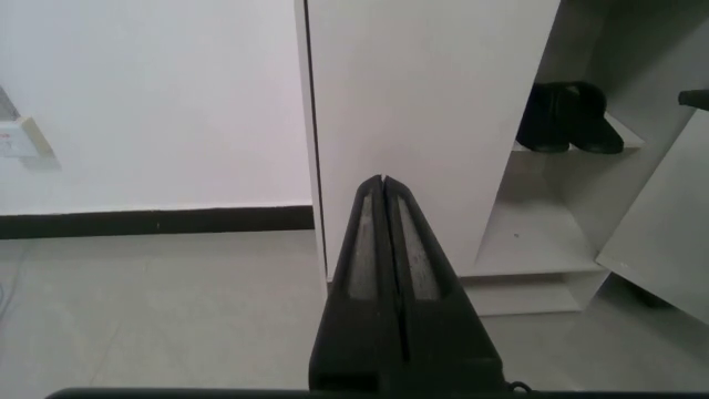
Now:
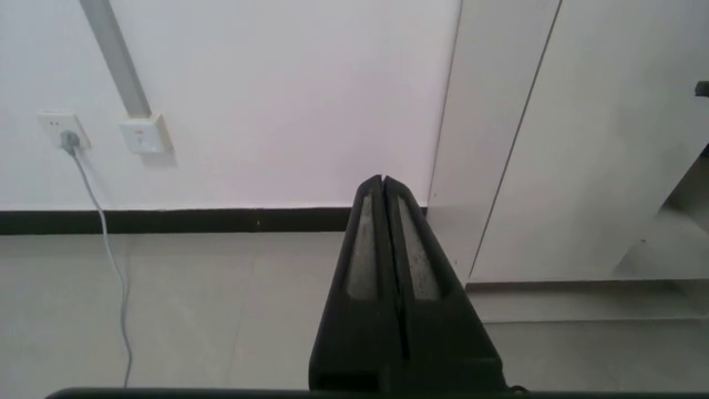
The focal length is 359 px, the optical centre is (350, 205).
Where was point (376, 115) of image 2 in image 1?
[247, 113]
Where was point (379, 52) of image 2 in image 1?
[235, 49]
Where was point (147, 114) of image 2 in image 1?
[14, 117]
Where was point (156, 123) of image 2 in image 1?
[23, 126]
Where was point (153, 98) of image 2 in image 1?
[17, 100]
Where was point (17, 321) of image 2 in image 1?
out of view
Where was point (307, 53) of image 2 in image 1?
[162, 52]
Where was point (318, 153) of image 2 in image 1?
[197, 153]
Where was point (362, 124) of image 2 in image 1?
[235, 123]
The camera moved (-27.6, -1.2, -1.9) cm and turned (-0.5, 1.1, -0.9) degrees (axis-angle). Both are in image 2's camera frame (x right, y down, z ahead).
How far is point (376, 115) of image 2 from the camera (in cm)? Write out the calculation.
In image 1: (247, 113)
Lens distortion: small
Without the rotation = (247, 113) rotated by (0.5, -1.1, 0.9) degrees = (241, 107)
Disparity in x = 241 - 376 = -135 px
Pixels from centre = 241 - 350 = -109 px
Depth = (focal length * move right - pixels from centre * move ahead) / disparity = (359 * (-27.6) - (-109) * (-1.9)) / (-135) = (-9908.4 - 207.1) / (-135) = -10115.5 / (-135) = 74.9 cm
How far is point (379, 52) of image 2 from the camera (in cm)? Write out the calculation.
In image 1: (235, 49)
Lens distortion: small
Without the rotation = (235, 49) rotated by (0.5, -1.1, 0.9) degrees = (229, 42)
Disparity in x = 229 - 379 = -150 px
Pixels from centre = 229 - 350 = -121 px
Depth = (focal length * move right - pixels from centre * move ahead) / disparity = (359 * (-27.6) - (-121) * (-1.9)) / (-150) = (-9908.4 - 229.9) / (-150) = -10138.3 / (-150) = 67.6 cm
